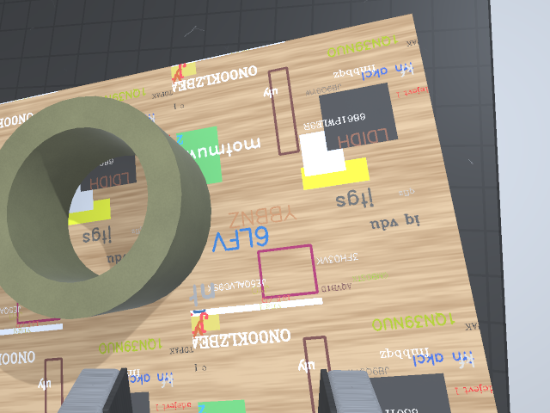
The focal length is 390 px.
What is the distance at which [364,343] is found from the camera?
0.199 metres

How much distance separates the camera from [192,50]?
0.239 metres

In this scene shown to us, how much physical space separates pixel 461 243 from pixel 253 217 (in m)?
0.107

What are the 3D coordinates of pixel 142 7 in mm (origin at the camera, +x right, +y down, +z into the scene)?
(-88, -132, 249)

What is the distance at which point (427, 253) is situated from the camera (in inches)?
7.98

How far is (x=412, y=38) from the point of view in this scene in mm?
222

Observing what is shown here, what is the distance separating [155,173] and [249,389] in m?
0.122

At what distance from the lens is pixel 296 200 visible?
21.5cm

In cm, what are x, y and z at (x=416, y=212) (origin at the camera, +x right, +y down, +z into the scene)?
(7.3, 0.3, 20.7)

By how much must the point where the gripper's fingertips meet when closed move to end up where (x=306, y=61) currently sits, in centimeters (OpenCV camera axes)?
(3.5, -14.5, 10.2)

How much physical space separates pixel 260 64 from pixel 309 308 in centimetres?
14.3

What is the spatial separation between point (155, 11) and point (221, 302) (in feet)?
0.623

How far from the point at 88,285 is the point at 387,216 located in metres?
0.152

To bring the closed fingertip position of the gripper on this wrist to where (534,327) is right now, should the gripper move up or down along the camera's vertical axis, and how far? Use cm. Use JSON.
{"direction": "down", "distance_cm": 23.4}

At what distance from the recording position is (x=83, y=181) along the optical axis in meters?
0.234

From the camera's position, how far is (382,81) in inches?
8.67

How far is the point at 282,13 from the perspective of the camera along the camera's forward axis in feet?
0.772

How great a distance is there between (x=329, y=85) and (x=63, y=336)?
8.41 inches

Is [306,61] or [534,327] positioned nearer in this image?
[306,61]

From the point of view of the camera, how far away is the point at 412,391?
19.3 centimetres

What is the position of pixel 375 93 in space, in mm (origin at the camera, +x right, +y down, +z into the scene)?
(56, -63, 220)
